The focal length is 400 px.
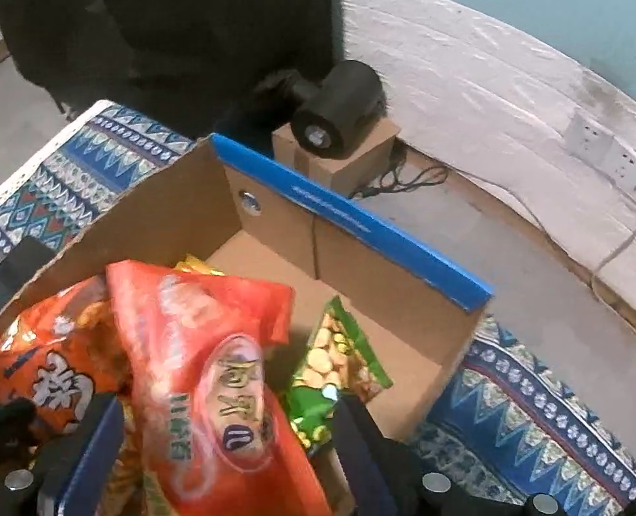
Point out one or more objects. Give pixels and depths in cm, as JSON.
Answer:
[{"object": "green packet", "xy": [335, 369], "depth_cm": 23.6}]

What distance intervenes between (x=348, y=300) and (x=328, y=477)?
13.9 centimetres

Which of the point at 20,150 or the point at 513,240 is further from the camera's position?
the point at 20,150

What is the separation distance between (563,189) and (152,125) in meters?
0.744

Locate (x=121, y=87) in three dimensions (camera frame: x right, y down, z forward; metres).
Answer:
(-0.284, -0.273, 0.527)

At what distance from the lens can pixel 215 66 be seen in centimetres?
61.1

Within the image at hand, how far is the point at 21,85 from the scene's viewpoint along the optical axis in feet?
4.471

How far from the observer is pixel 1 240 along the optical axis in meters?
0.375

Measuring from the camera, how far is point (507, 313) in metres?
0.745

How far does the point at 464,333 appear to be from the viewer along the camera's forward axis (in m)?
0.220

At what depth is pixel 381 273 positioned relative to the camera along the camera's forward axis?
262 mm

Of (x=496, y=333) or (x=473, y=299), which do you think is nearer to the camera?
(x=473, y=299)

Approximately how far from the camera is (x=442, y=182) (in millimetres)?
908

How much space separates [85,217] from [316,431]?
0.347 m

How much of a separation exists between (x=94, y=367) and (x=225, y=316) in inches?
4.03

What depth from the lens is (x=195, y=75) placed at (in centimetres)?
59.0

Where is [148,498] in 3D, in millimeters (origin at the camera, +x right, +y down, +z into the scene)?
(-80, 121, 162)

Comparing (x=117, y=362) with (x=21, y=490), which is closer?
(x=21, y=490)
